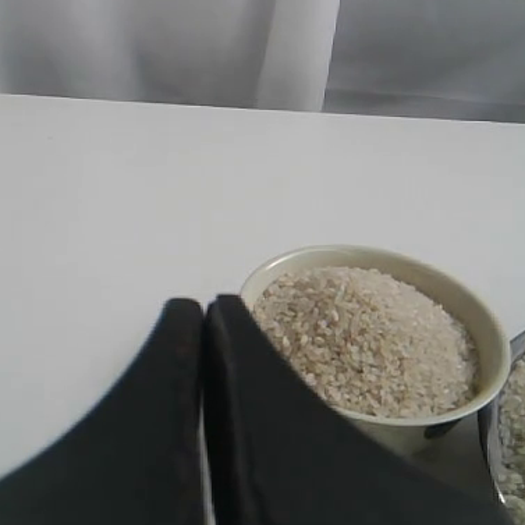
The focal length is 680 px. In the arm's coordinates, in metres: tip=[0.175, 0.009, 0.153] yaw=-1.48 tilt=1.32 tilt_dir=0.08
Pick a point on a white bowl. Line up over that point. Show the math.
White bowl: at (410, 432)
Spot straight below the gripper: below the image
Gap right in the image ~ 0.089 m
Gap up in the image ~ 0.091 m
Image right, in the arm's axes = (cos(yaw), sin(yaw)) = (cos(-1.48), sin(-1.48)) = (0.091, -0.996)
Image up, in the arm's axes = (-sin(yaw), cos(yaw)) = (0.996, 0.091)
Move = gap right * image right + gap up * image up = 0.089 * (0.091, -0.996) + 0.091 * (0.996, 0.091) = (0.099, -0.080) m
New position = tip + move = (0.175, 0.009) + (0.099, -0.080) = (0.274, -0.071) m
Length of the move = sqrt(0.099**2 + (-0.080)**2) = 0.127 m
Already lined up (within 0.02 m)? 0.127 >= 0.02, so no
